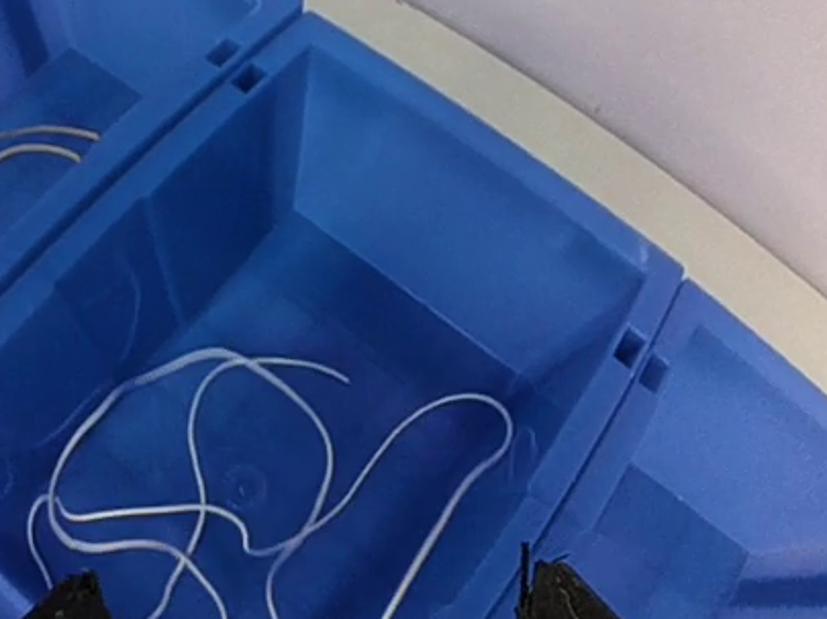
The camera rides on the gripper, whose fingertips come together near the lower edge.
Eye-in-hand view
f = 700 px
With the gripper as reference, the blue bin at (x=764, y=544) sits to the right.
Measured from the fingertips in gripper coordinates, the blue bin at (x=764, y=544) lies 206 mm to the right, 144 mm down and 108 mm forward.
